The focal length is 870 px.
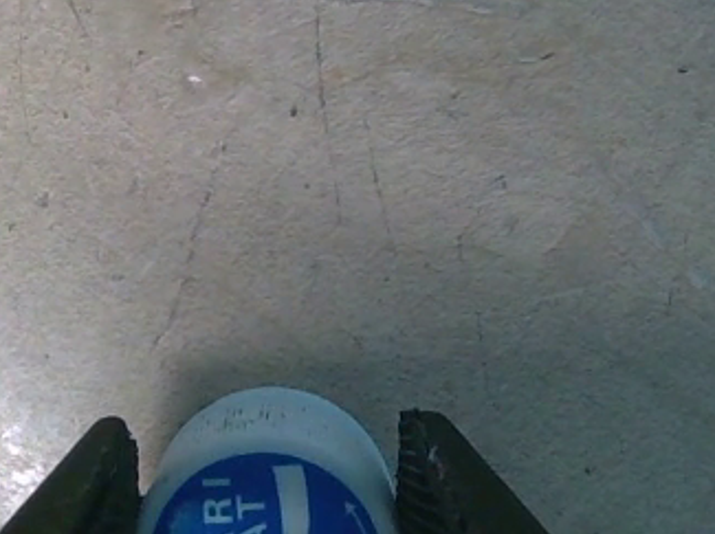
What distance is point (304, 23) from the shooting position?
0.336ft

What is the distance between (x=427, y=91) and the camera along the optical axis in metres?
0.104

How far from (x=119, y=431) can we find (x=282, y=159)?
0.037 m

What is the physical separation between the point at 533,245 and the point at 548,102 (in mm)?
17

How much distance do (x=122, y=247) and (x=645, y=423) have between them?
0.216ft

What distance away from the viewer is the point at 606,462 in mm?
109

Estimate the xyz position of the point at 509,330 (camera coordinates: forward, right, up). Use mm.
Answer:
(107, 18, -7)

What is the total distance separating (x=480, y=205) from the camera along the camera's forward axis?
0.106m

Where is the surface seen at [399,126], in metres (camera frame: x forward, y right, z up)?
(0.104, 0.005, 0.017)

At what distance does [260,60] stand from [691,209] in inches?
2.14

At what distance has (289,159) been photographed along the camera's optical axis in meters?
0.103

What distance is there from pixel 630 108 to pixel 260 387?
5.5 cm

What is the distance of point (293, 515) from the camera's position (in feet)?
0.296

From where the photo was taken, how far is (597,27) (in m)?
0.105

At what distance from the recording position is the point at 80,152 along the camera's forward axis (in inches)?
4.00

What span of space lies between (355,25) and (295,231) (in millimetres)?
26

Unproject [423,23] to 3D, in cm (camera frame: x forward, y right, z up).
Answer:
(10.3, 0.8, 3.0)

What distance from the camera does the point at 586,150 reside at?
0.347 ft
